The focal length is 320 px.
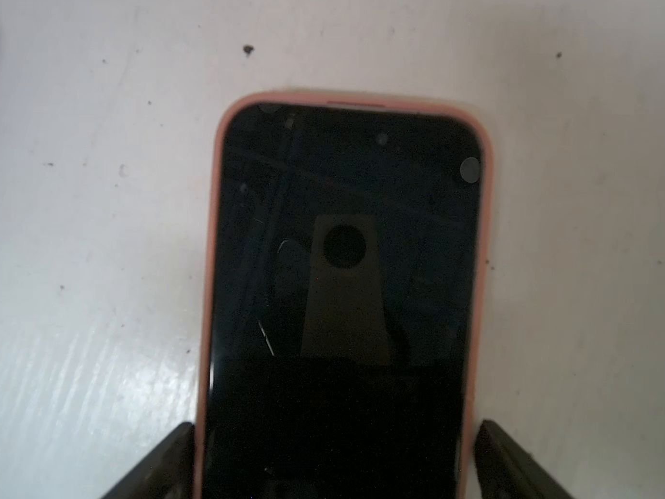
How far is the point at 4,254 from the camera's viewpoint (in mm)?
97

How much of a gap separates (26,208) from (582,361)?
17.1 cm

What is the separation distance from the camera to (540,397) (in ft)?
0.314

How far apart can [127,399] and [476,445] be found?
0.104 meters

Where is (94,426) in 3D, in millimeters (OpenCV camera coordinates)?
(-72, 50, 98)

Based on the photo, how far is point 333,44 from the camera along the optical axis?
0.318ft

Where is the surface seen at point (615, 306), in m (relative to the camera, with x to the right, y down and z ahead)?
(0.085, 0.016, 0.096)

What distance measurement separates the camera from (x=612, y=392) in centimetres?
9.5

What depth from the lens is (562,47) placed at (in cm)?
9.6

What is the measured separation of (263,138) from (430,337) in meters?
0.068

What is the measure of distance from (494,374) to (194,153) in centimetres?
10.9

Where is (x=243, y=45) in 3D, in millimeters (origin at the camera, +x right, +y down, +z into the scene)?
(-26, -56, 97)

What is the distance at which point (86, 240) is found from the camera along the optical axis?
0.097 m

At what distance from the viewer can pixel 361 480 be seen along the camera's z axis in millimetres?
88

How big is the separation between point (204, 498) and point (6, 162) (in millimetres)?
108

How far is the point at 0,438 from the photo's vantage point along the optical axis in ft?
0.320

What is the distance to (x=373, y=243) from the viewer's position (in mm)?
88

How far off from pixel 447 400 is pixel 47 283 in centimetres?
12.0
